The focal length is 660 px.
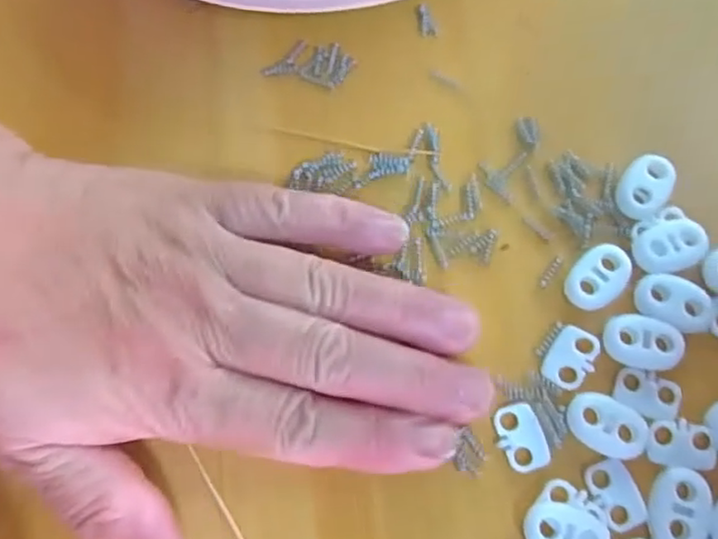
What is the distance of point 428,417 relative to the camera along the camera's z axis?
0.590 ft

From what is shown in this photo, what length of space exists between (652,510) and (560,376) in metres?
0.042

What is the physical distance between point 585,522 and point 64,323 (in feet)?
0.468

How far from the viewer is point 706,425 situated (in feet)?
0.604

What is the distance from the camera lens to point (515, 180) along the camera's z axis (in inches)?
8.39

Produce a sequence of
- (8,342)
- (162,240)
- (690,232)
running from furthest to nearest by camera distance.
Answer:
1. (690,232)
2. (162,240)
3. (8,342)

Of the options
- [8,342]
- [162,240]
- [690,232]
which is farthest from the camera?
[690,232]

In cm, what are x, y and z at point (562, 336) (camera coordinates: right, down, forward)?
(6.0, 2.0, 19.5)

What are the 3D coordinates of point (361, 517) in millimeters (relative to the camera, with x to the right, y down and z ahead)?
(1, 68, 181)

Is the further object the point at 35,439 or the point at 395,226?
the point at 395,226

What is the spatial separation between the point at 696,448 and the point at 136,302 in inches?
6.16

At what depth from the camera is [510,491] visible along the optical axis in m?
0.185

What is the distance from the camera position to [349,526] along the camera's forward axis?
7.11 inches

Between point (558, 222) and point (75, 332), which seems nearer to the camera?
point (75, 332)

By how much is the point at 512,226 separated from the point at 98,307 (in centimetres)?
12.3

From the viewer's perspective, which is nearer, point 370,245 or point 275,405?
point 275,405

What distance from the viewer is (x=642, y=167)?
0.681 feet

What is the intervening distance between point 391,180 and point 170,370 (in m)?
0.092

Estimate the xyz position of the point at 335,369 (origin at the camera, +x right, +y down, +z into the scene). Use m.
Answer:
(-0.006, 0.026, 0.174)

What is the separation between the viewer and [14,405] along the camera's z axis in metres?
0.157

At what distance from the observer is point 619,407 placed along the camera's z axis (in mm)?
185

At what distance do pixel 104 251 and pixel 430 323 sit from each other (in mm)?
88

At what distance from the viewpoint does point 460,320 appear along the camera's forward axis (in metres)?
0.186
